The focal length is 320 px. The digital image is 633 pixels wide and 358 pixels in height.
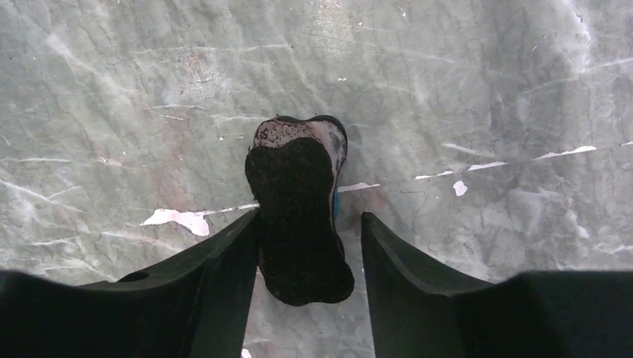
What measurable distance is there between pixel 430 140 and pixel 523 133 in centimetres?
4.1

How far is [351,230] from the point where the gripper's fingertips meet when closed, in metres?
0.02

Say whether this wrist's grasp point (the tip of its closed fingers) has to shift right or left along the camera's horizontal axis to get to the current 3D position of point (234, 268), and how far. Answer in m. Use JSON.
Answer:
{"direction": "left", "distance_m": 0.025}

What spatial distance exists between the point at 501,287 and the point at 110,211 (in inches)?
6.66

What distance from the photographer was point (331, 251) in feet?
0.43

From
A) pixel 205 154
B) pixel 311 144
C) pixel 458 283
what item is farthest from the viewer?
pixel 205 154

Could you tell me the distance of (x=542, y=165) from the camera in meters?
0.15

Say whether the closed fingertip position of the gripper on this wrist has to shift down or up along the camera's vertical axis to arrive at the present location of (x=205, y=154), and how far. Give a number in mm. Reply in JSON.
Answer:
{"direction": "up", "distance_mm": 29}

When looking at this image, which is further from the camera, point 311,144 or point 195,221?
point 195,221

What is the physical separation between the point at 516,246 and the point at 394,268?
106 millimetres

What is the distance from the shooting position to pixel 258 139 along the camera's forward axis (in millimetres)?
128

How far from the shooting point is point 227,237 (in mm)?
110

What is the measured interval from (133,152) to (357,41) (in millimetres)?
111

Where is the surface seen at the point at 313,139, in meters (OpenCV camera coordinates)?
(-0.003, -0.014, 0.122)

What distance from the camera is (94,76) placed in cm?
13.8

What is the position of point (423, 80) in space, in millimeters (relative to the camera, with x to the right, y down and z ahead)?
(43, -41, 137)

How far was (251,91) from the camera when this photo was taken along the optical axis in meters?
0.14

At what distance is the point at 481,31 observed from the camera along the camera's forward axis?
0.432 ft

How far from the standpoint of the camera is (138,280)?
0.07 metres

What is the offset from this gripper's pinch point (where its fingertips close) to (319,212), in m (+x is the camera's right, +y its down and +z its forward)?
(0.005, -0.005, -0.023)

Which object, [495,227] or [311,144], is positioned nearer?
[311,144]

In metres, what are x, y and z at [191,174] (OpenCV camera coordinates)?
(-0.060, -0.001, 0.149)

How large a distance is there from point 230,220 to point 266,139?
0.167 ft

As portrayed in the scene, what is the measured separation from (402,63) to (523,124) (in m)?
0.06

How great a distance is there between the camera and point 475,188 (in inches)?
5.89

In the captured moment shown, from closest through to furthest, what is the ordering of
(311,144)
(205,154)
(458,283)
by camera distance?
(458,283)
(311,144)
(205,154)
